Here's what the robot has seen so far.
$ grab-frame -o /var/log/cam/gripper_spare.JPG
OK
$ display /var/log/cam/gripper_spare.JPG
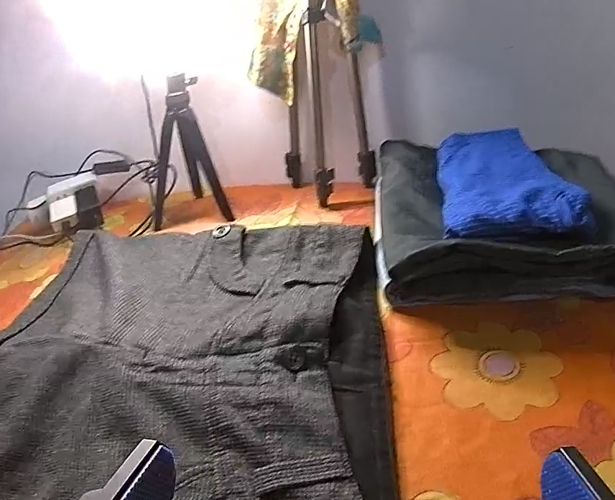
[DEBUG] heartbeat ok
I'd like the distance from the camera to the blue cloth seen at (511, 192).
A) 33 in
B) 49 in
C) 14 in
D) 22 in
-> C) 14 in
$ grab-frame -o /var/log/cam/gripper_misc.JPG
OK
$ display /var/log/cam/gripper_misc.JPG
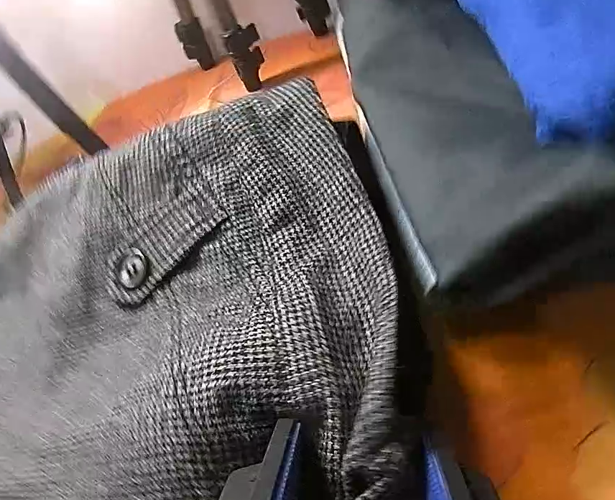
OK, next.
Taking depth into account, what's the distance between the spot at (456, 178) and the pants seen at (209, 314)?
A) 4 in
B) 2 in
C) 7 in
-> A) 4 in
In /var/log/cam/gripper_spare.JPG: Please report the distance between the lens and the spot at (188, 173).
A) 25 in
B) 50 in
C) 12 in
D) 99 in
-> A) 25 in
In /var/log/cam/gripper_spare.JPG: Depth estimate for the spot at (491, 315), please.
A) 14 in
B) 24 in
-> A) 14 in
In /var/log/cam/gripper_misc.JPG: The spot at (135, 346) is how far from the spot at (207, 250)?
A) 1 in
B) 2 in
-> B) 2 in
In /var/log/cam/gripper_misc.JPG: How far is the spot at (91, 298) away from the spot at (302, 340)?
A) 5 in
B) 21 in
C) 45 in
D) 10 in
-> A) 5 in
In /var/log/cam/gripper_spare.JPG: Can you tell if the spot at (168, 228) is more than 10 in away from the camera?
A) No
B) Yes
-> B) Yes
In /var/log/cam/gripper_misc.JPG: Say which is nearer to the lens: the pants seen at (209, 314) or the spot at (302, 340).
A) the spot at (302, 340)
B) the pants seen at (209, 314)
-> A) the spot at (302, 340)
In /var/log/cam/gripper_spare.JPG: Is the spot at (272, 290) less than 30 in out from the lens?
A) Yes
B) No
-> A) Yes
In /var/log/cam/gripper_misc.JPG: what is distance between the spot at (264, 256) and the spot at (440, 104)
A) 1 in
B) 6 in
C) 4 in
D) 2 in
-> C) 4 in
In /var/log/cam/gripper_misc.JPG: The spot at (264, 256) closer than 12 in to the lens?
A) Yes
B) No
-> A) Yes
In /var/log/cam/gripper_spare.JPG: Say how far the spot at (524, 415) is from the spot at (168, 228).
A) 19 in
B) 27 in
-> A) 19 in
